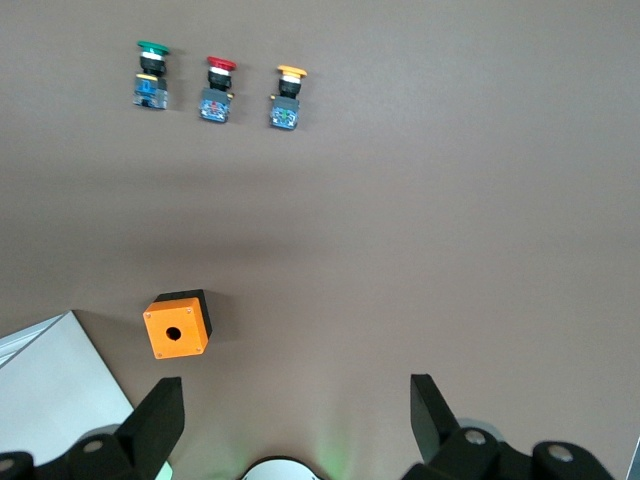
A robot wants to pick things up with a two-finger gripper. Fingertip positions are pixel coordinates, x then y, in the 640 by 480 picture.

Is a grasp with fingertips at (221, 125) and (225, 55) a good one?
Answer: Yes

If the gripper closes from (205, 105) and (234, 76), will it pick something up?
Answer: No

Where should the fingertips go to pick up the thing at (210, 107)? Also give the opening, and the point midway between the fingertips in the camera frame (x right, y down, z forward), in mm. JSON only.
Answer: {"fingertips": [[199, 86], [240, 95]], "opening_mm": 55, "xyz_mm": [-137, -202, 518]}

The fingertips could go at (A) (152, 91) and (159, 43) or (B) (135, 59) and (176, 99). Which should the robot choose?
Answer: B

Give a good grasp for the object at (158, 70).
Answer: [[127, 67], [183, 84]]

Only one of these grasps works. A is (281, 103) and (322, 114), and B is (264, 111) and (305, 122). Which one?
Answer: B

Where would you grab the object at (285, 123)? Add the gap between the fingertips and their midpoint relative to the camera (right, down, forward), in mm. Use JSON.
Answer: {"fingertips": [[284, 131], [291, 64]], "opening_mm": 87, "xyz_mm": [-47, -194, 525]}

